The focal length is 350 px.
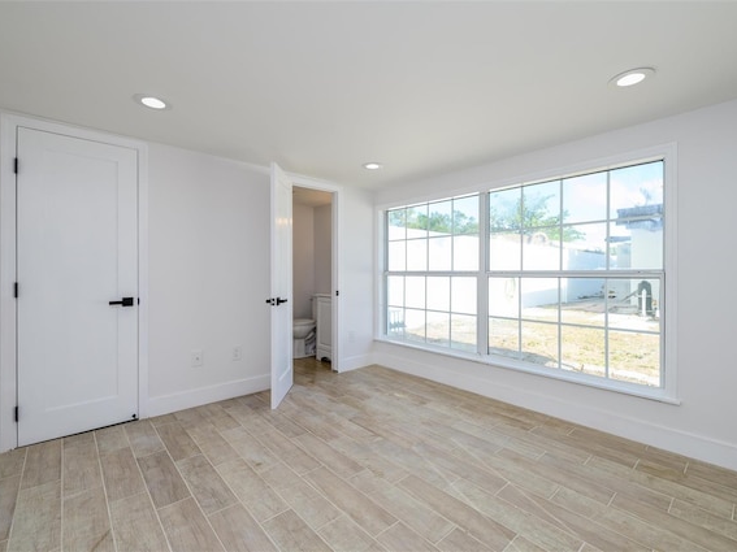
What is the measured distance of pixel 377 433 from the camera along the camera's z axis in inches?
103

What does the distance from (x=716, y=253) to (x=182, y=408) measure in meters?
4.14

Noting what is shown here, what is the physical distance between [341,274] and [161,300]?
1.90 meters

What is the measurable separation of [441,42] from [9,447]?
3.60 metres

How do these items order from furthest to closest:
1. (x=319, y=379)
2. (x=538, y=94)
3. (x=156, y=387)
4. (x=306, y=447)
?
(x=319, y=379) > (x=156, y=387) > (x=306, y=447) > (x=538, y=94)

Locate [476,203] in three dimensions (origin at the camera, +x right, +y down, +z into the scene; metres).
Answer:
(1.13, -0.76, 3.61)

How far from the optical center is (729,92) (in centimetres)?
201

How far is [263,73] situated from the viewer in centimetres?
189

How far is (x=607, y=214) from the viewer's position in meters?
2.69

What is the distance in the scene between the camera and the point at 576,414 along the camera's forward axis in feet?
9.00

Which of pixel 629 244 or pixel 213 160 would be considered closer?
pixel 629 244

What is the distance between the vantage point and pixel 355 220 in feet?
14.5

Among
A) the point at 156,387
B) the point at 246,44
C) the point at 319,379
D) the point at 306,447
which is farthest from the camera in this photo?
the point at 319,379

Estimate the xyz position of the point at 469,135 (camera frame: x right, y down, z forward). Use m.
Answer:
(0.79, -1.09, 2.70)

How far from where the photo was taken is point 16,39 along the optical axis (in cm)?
166

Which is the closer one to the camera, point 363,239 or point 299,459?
point 299,459

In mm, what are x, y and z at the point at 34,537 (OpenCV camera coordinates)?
(-1510, 1184, 1633)

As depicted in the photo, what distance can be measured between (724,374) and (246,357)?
146 inches

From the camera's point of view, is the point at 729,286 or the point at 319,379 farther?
the point at 319,379

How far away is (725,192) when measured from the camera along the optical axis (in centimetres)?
213

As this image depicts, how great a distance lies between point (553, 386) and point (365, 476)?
1790 mm

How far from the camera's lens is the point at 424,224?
4.16 metres

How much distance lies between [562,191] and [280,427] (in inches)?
119
